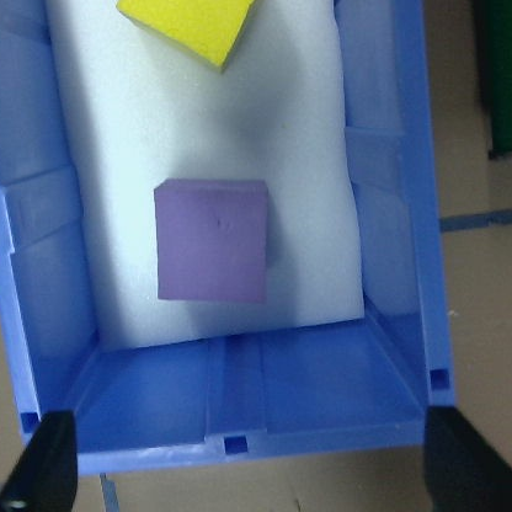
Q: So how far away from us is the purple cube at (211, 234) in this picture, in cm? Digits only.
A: 29.5
